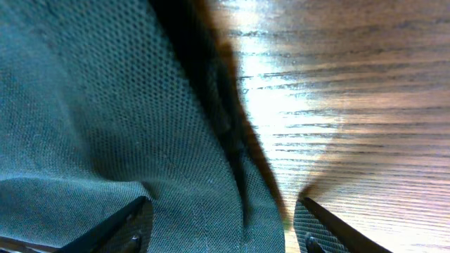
Query: How far are the fingers' ends from the black fabric at (121,126), in centimetres? Just the number.
Result: 5.2
